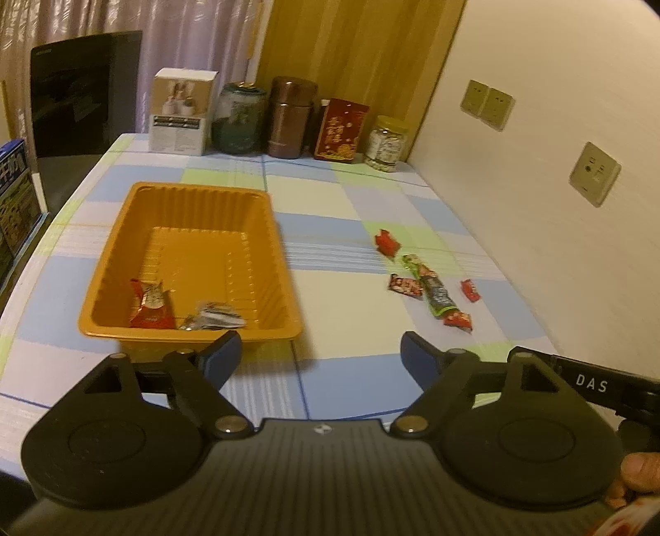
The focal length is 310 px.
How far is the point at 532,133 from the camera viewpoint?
485 millimetres

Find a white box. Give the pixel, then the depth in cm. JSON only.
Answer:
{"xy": [181, 111], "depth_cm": 56.0}

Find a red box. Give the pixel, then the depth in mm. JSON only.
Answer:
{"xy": [340, 130], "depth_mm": 721}

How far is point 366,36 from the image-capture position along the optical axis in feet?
2.10

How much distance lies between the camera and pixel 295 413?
281 mm

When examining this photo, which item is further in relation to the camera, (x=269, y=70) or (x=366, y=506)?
(x=269, y=70)

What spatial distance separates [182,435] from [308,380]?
27.6cm

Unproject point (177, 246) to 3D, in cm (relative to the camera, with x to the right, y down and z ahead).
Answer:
(-20.7, -2.1, 41.2)

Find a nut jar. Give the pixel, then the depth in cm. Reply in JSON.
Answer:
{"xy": [387, 142], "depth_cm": 76.7}

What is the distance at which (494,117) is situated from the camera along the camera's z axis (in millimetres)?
582

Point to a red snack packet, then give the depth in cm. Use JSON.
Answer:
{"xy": [150, 305], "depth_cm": 29.2}

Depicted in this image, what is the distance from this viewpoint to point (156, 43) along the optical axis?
1.08m

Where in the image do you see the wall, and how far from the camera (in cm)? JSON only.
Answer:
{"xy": [537, 165], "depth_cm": 48.7}

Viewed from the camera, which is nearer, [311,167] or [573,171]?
[573,171]

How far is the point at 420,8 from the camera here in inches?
23.29

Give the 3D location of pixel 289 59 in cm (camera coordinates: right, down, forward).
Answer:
(-7.9, -50.5, 65.2)

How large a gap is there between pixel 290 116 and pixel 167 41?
1.12 m

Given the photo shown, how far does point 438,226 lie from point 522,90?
38.3 cm

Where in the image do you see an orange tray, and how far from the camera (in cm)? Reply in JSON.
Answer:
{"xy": [264, 215], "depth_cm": 42.5}

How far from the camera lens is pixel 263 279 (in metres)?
0.37

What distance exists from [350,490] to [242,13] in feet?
5.50

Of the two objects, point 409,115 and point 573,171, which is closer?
point 573,171

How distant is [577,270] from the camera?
408 millimetres
